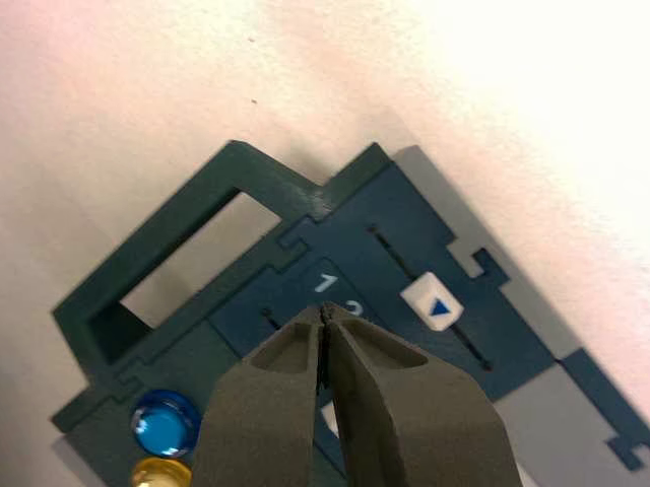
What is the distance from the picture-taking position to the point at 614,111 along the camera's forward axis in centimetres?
23.5

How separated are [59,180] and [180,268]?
0.099 meters

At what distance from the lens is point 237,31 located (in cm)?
24.3

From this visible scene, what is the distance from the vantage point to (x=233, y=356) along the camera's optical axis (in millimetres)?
184

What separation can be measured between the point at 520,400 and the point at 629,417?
0.133 ft

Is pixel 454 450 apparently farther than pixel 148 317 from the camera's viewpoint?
No

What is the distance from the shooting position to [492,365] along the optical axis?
17.4 centimetres

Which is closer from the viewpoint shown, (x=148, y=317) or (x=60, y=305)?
(x=60, y=305)

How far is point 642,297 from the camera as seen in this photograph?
25.1 centimetres

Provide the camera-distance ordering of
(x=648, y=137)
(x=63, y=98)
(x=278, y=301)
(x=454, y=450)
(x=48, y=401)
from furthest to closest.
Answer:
(x=48, y=401), (x=63, y=98), (x=648, y=137), (x=278, y=301), (x=454, y=450)

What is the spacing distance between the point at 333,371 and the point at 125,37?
238mm

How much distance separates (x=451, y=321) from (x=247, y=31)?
19.4 centimetres

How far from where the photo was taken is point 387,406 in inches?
2.95

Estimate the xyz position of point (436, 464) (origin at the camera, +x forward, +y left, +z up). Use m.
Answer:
(0.071, -0.018, -0.036)

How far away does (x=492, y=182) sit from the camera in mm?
247

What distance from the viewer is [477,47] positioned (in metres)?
0.234

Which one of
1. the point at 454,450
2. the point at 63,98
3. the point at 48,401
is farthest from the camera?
the point at 48,401

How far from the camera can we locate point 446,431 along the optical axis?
0.237 feet

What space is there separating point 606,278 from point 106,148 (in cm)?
30.6

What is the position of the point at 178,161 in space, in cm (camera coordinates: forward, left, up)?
(26.0, 9.1, 5.0)

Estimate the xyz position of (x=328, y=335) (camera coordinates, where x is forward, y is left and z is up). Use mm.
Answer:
(121, -1, -26)

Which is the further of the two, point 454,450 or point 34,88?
point 34,88

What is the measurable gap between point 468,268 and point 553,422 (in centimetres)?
7.2
